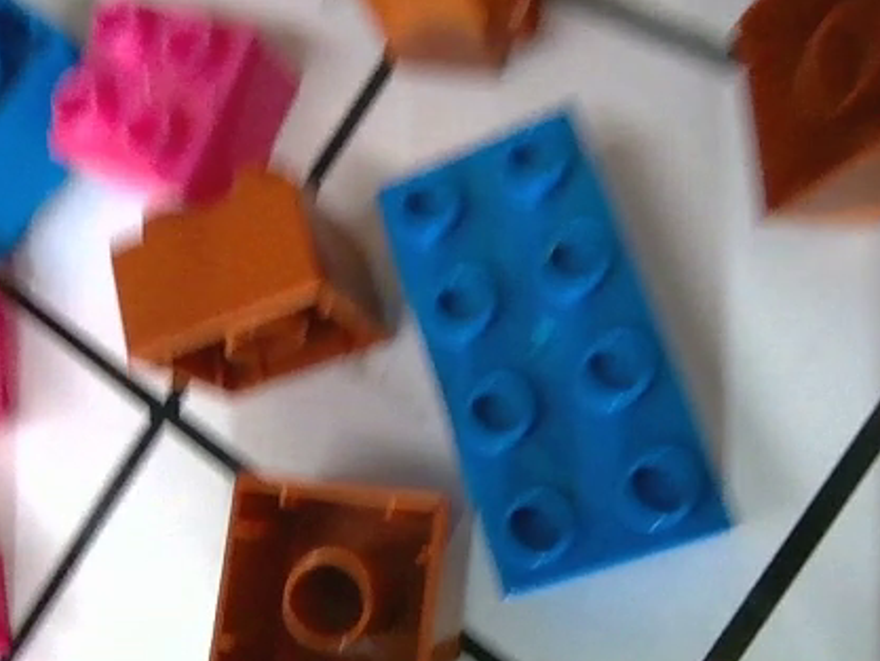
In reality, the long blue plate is 0.031 metres wide.
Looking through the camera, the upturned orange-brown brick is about 0.124 metres away.
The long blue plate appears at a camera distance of 0.114 metres.
